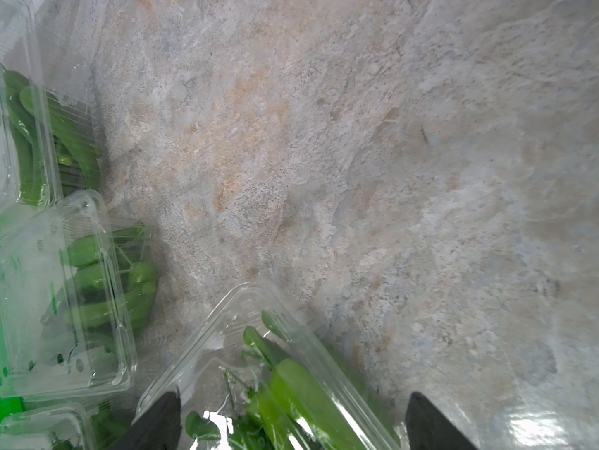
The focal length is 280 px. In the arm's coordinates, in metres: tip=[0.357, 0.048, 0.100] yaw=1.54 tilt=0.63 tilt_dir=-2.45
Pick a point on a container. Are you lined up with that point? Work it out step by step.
Container: pixel (63, 350)
Where the gripper would land, going straight down: (360, 335)
Offset right in the image: about -0.181 m
Offset up in the image: about -0.016 m
Image right, in the arm's axes = (cos(yaw), sin(yaw)) = (cos(1.54), sin(1.54)) = (0.031, 1.000)
Image up, in the arm's axes = (-sin(yaw), cos(yaw)) = (-1.000, 0.031)
Move = offset right * image right + offset up * image up = -0.181 * (0.031, 1.000) + (-0.016) * (-1.000, 0.031) = (0.010, -0.181) m
New position = tip + move = (0.357, 0.048) + (0.010, -0.181) = (0.367, -0.133) m
Length of the move = sqrt(0.010^2 + (-0.181)^2) = 0.181 m
Lined up (within 0.02 m)? 0.181 >= 0.02, so no
